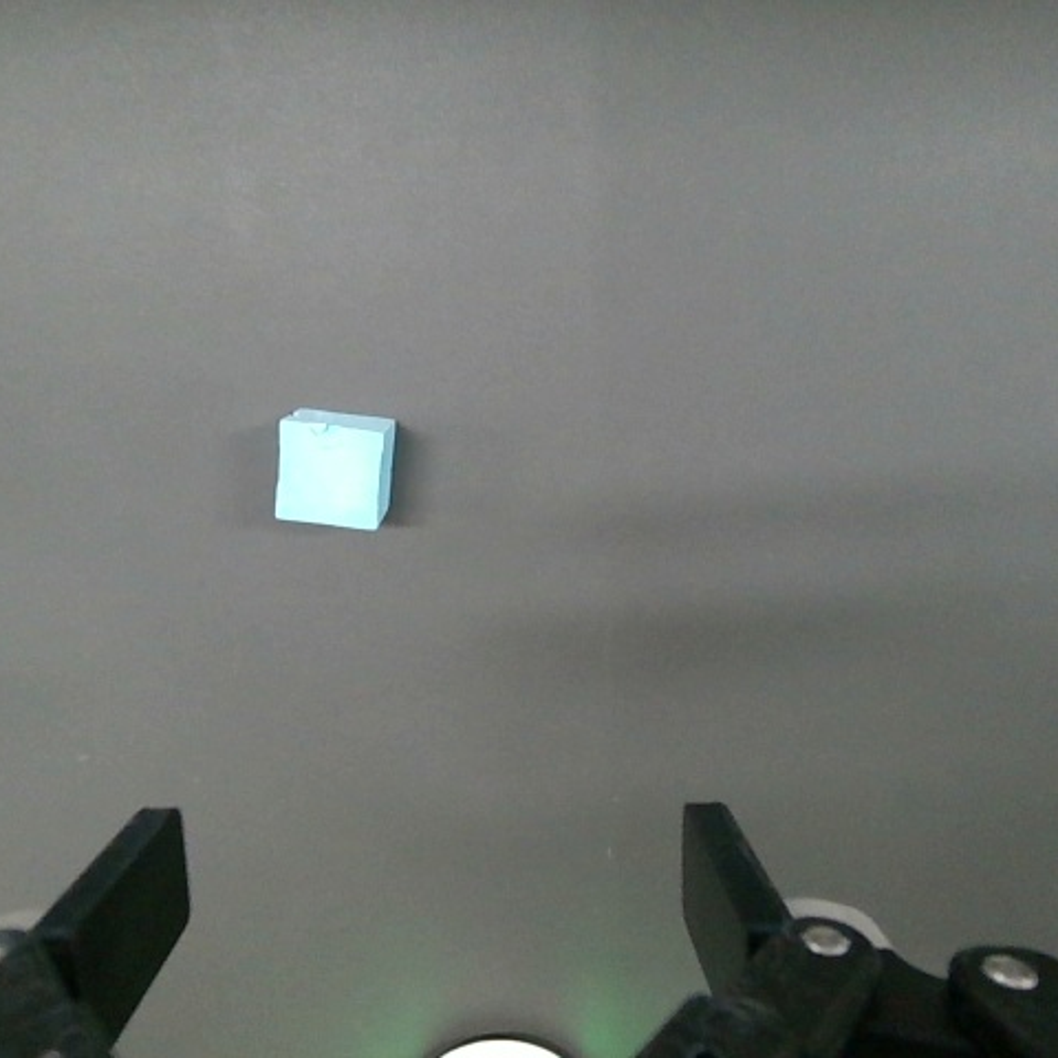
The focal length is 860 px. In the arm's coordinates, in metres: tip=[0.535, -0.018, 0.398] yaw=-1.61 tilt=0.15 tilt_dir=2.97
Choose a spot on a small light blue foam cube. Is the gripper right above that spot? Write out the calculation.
Small light blue foam cube: at (336, 457)
Going straight down, the gripper lands at: (487, 485)
Gap right in the picture: about -0.084 m
Gap up in the picture: about 0.030 m
Picture right, in the arm's axes = (cos(yaw), sin(yaw)) = (cos(-1.61), sin(-1.61)) = (-0.039, -0.999)
Picture up, in the arm's axes = (-sin(yaw), cos(yaw)) = (0.999, -0.039)
Move = gap right * picture right + gap up * picture up = -0.084 * (-0.039, -0.999) + 0.030 * (0.999, -0.039) = (0.033, 0.083) m
New position = tip + move = (0.535, -0.018) + (0.033, 0.083) = (0.568, 0.065) m
Distance to move = sqrt(0.033^2 + 0.083^2) = 0.089 m
Lined up (within 0.02 m)? 0.089 >= 0.02, so no
